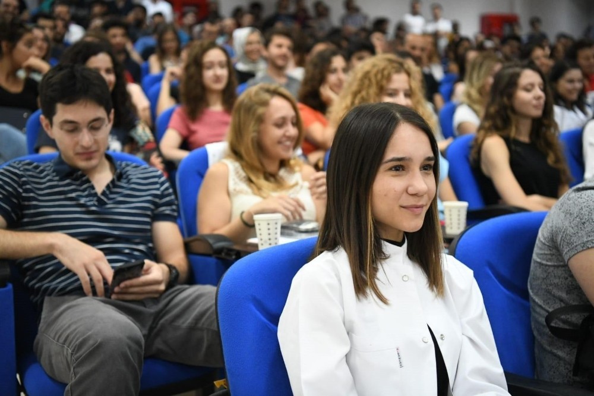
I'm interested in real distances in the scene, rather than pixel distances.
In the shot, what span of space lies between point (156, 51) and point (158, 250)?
4402 mm

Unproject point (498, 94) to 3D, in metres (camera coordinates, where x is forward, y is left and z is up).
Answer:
(2.99, -0.90, 0.46)

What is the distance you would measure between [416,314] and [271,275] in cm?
30

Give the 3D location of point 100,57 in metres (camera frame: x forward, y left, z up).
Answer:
(3.24, 0.95, 0.67)

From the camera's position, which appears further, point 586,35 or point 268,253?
point 586,35

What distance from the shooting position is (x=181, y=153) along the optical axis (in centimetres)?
360

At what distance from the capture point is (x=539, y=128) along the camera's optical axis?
9.81 feet

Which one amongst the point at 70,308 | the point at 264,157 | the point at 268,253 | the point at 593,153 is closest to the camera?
the point at 268,253

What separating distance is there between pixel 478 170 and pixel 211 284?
1.37 m

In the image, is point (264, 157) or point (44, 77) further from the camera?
point (264, 157)

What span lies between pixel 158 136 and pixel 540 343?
9.58ft

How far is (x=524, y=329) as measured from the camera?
162cm

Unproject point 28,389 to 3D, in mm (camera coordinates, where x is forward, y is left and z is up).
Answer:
(1706, 684, -486)

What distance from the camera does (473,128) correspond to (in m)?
4.22

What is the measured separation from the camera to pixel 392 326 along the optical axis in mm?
1257

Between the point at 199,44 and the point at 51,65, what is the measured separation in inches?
67.0

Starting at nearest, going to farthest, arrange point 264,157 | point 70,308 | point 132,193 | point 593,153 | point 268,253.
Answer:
1. point 268,253
2. point 70,308
3. point 132,193
4. point 264,157
5. point 593,153

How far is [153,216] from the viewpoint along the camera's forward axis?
213 centimetres

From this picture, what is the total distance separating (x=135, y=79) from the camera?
612 centimetres

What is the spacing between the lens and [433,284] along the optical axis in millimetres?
1356

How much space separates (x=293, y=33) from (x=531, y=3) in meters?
11.8

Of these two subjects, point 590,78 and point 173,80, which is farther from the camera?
point 590,78

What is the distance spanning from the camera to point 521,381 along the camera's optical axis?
136 centimetres
